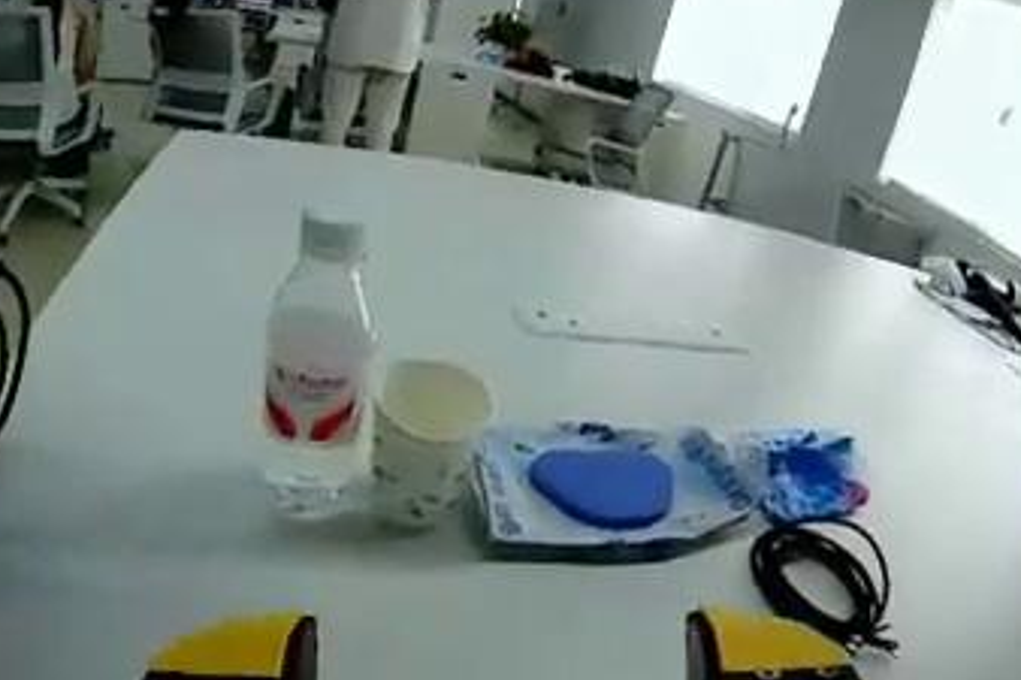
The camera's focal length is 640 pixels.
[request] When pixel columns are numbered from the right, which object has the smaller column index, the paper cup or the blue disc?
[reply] The blue disc.
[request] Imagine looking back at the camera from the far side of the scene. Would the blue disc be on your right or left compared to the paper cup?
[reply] Left.
